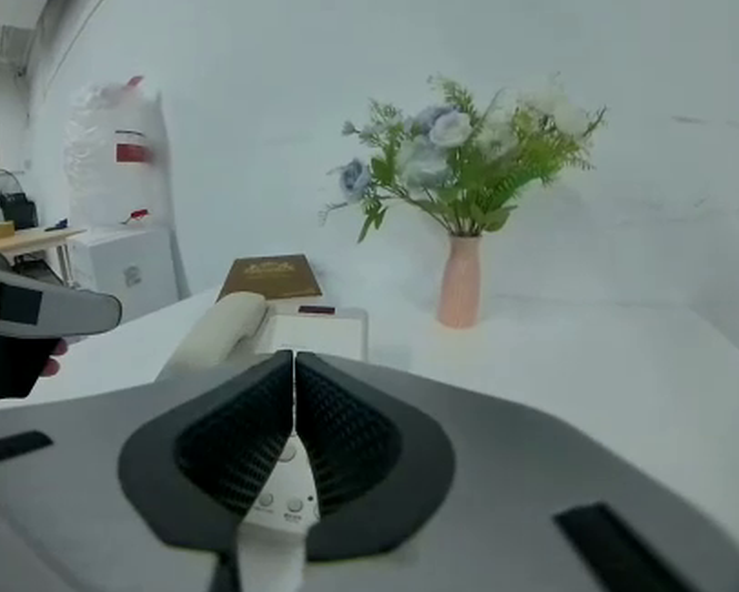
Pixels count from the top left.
camera-to-point at (x=359, y=51) distance = 0.395 m
the point at (x=374, y=44) z distance from camera = 0.383 m
range the point at (x=499, y=379) to the point at (x=374, y=44) = 0.561 m
more distant: the point at (x=499, y=379) or the point at (x=490, y=296) = The point at (x=490, y=296)
lens-to-point at (x=68, y=390) distance = 0.202 m
